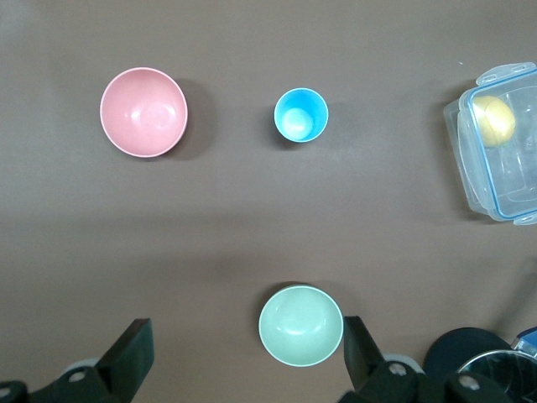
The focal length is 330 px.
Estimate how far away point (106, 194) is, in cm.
56.2
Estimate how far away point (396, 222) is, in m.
0.55
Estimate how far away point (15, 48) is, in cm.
54.7
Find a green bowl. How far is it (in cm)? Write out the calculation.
Location: (300, 321)
Opposite edges: (300, 285), (300, 366)
Size in the image = 366 - 285 = 81 px
True size ≈ 12.9 cm
Distance = focal length · true size / size in the image = 330 · 12.9 / 81 = 52.6 cm
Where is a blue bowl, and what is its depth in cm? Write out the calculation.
Location: (300, 111)
Opposite edges: (274, 115), (328, 115)
Size in the image = 328 - 274 = 54 px
True size ≈ 8.3 cm
Distance = focal length · true size / size in the image = 330 · 8.3 / 54 = 50.7 cm
